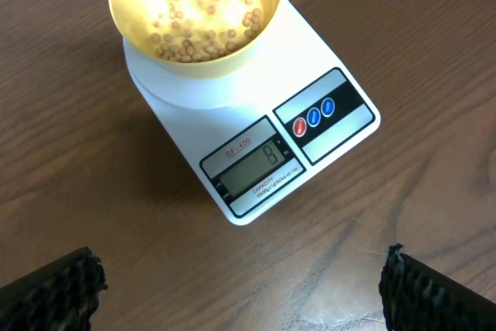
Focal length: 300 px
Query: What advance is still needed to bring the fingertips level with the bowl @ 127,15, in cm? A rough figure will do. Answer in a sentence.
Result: In the pointing direction, the distance still to close between the jaws and the bowl @ 127,15 is 16 cm.
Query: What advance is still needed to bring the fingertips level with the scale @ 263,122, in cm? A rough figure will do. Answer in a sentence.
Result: In the pointing direction, the distance still to close between the jaws and the scale @ 263,122 is 16 cm.
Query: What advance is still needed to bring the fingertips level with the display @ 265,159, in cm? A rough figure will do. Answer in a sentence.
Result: In the pointing direction, the distance still to close between the jaws and the display @ 265,159 is 15 cm.
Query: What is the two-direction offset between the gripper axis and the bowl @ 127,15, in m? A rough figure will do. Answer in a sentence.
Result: Aligning the claw with the bowl @ 127,15 in the gripper's frame takes 0.08 m left and 0.07 m up.
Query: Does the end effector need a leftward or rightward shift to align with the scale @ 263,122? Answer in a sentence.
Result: Aligning the TCP with the scale @ 263,122 requires a shift to the right.
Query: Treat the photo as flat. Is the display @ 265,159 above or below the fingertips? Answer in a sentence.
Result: In the photo, the display @ 265,159 is above the fingertips.
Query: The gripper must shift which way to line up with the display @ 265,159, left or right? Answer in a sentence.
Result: With the gripper as reference, the display @ 265,159 sits to the right.
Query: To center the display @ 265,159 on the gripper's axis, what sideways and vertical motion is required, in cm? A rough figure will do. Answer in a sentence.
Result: To center the display @ 265,159 on the tool axis, the gripper moves 2 cm right and 3 cm down.
